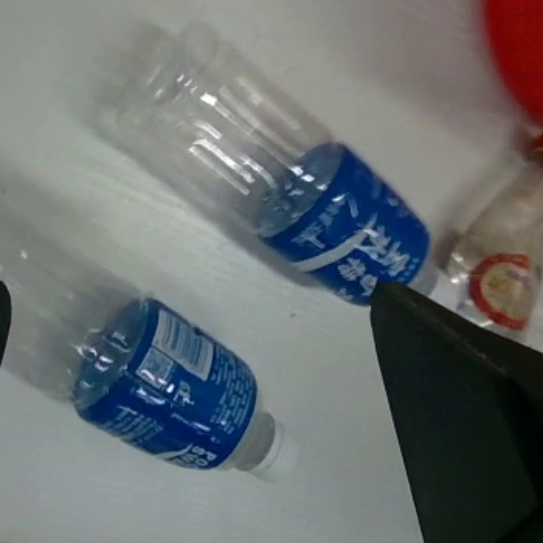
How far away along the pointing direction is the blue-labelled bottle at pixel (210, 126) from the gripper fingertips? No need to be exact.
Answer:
about 0.16 meters
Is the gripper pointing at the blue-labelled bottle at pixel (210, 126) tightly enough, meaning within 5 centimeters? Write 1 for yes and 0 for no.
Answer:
0
